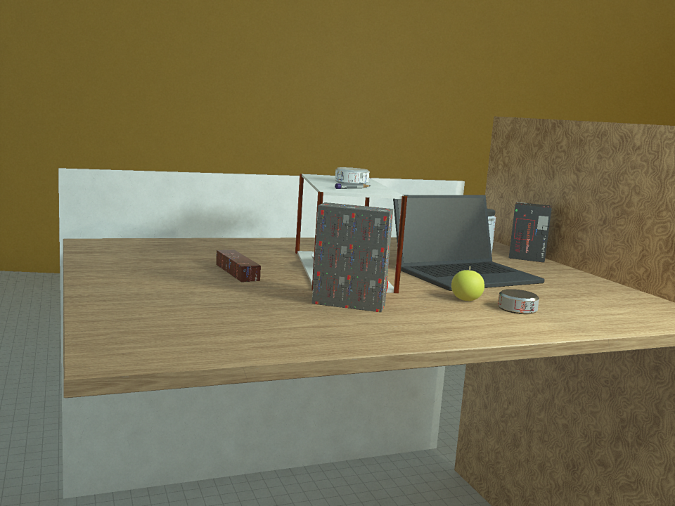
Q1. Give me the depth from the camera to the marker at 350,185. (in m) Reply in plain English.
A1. The camera is 1.58 m from the marker at 350,185.

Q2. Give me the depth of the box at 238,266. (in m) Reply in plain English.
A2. The camera is 1.57 m from the box at 238,266.

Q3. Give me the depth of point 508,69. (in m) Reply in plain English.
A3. The camera is 5.03 m from point 508,69.

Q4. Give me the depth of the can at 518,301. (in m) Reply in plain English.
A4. The camera is 1.45 m from the can at 518,301.

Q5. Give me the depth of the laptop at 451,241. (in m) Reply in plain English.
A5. The camera is 1.87 m from the laptop at 451,241.

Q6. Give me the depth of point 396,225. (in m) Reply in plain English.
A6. The camera is 1.79 m from point 396,225.

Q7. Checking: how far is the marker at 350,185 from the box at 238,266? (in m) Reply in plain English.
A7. Roughly 0.32 m.

